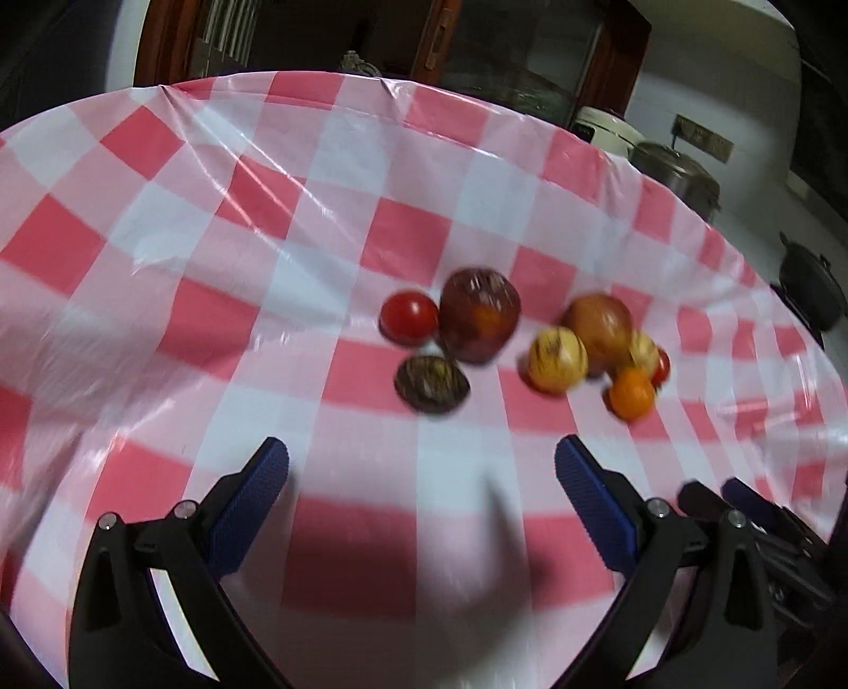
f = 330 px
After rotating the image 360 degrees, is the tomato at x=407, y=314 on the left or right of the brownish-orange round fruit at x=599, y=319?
left
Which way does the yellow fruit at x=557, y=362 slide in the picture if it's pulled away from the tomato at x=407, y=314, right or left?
right
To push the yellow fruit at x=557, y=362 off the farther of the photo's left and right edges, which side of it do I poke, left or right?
right
